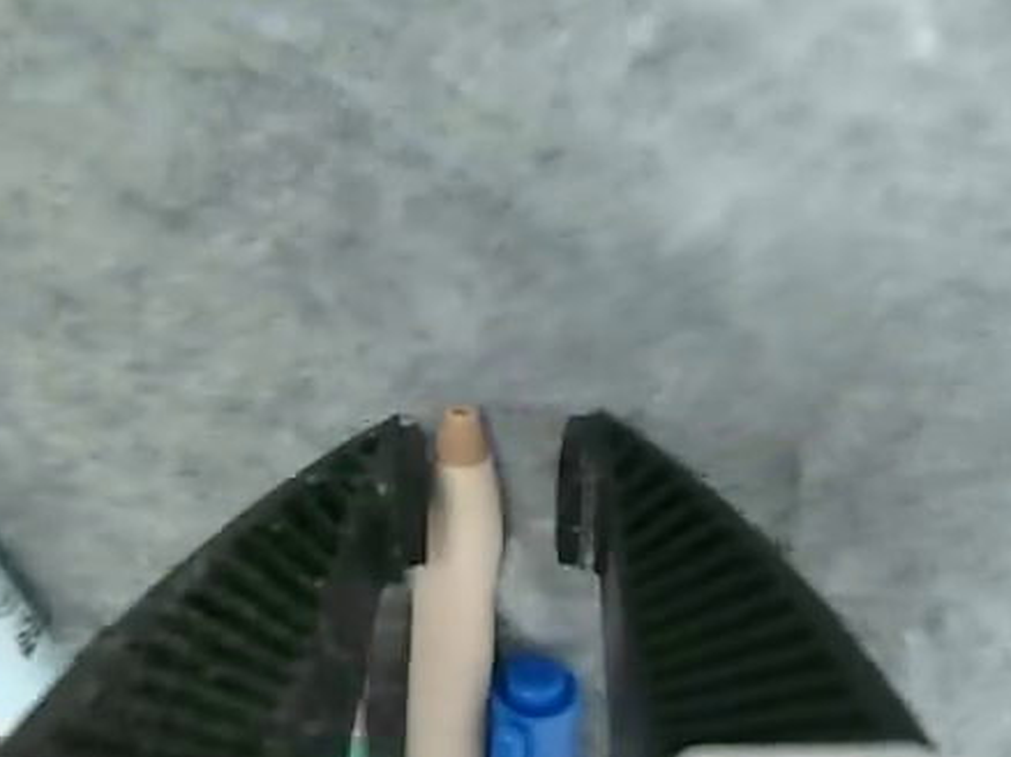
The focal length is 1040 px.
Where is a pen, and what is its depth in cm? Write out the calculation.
Location: (453, 589)
Edges: (411, 643), (493, 650)
Apparent size = √((493 − 411)² + (650 − 643)²) = 82 px
True size ≈ 1.1 cm
Distance from the camera = focal length × true size / apparent size = 1040 × 1.1 / 82 = 14.0 cm
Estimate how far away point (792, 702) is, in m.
0.09
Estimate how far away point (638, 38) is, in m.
0.11
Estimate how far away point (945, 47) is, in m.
0.11
